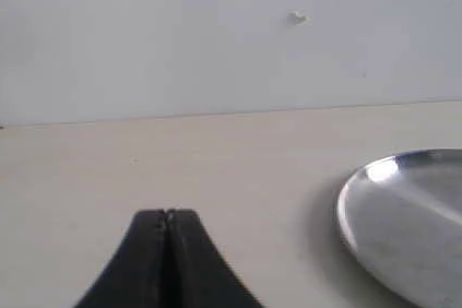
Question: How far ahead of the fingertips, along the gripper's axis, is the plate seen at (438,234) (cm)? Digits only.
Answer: 28.3

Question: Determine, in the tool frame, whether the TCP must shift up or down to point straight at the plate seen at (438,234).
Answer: down

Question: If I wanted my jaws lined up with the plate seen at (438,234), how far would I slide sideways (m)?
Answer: right by 0.227

